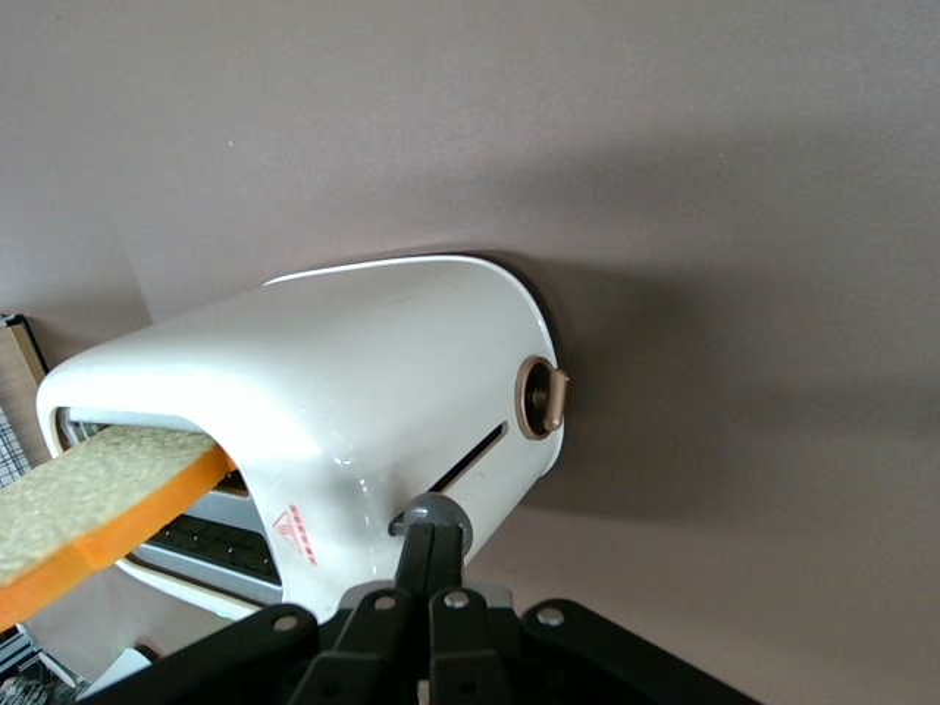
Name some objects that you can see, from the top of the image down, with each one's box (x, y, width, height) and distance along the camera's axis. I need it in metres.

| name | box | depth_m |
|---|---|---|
| white toaster | [37, 256, 530, 364] | 0.185 |
| bread slice | [0, 426, 234, 204] | 0.202 |

